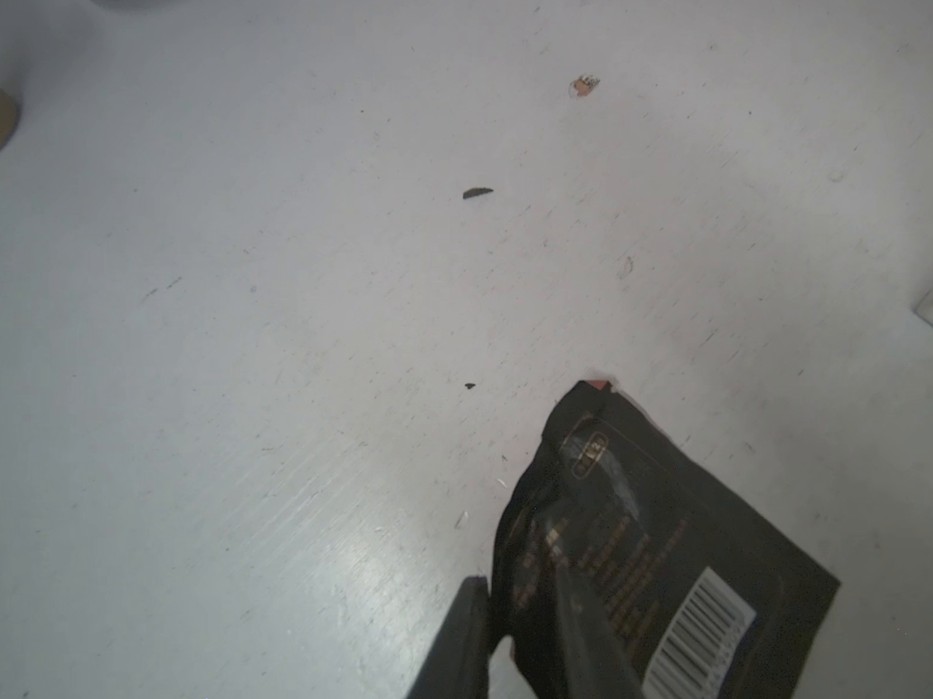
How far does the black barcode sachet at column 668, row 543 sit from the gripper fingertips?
About 5 centimeters
